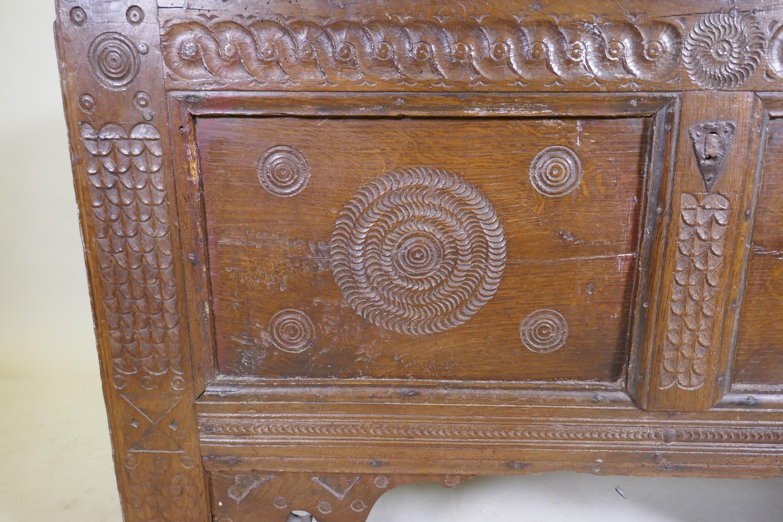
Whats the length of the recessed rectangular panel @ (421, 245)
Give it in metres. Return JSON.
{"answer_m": 0.375}
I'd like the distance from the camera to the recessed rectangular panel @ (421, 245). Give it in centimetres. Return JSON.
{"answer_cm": 58.5}
